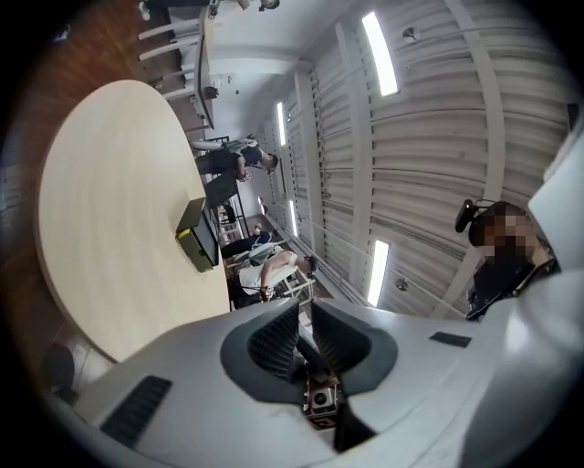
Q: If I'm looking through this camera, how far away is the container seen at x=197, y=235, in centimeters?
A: 41.1 cm
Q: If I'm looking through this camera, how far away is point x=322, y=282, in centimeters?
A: 341.0 cm
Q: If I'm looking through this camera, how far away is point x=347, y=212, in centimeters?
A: 287.1 cm
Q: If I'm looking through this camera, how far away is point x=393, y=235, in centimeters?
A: 197.7 cm
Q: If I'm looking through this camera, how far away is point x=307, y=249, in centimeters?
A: 411.9 cm
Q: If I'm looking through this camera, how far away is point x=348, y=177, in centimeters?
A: 255.6 cm
